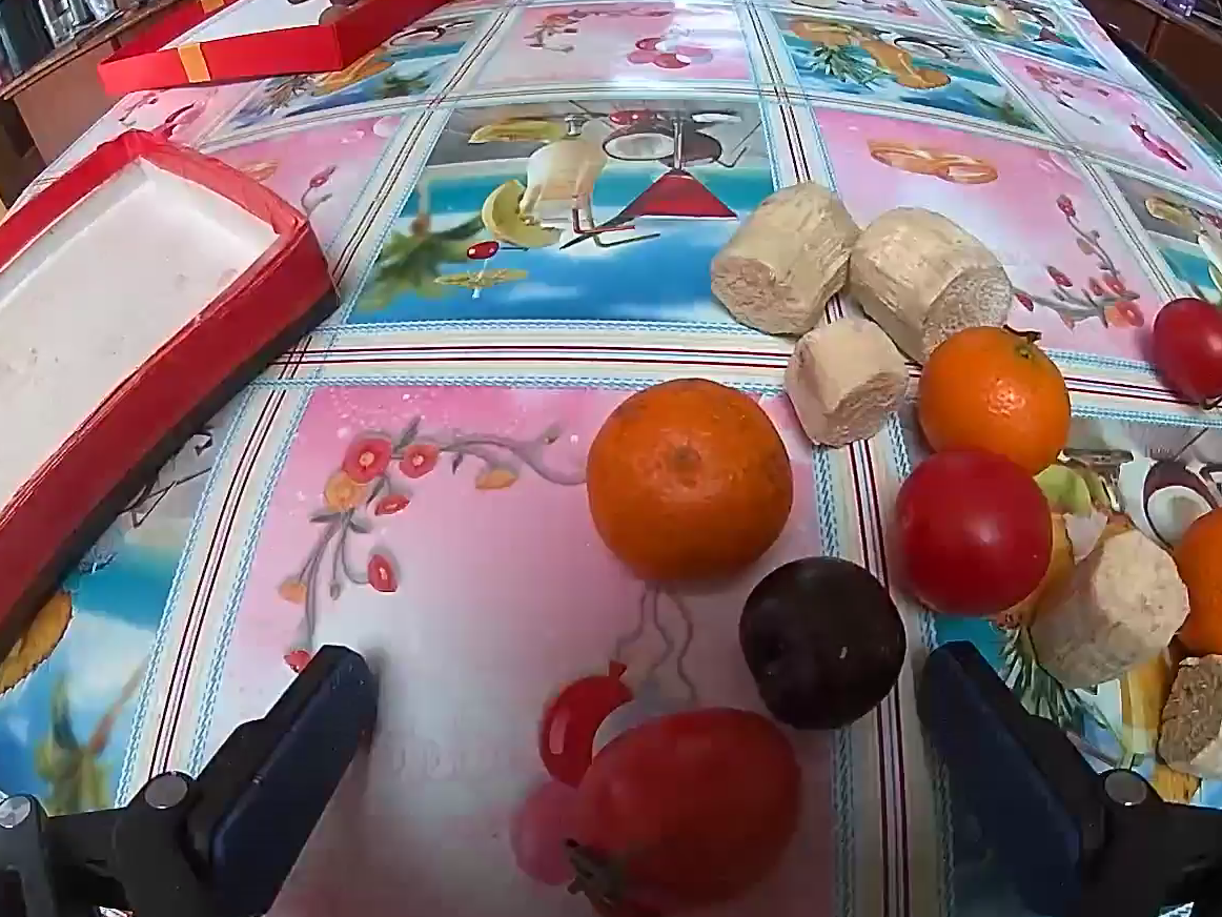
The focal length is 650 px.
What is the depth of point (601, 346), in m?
0.156
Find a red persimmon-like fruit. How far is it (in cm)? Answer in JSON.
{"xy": [678, 809], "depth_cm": 8.0}
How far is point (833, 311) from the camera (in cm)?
16.3
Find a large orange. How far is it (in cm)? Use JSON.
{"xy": [689, 480], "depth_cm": 10.3}
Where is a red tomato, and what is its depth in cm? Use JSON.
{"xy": [973, 532], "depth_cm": 10.1}
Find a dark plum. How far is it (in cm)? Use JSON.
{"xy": [822, 643], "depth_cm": 9.3}
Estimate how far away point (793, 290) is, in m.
0.141
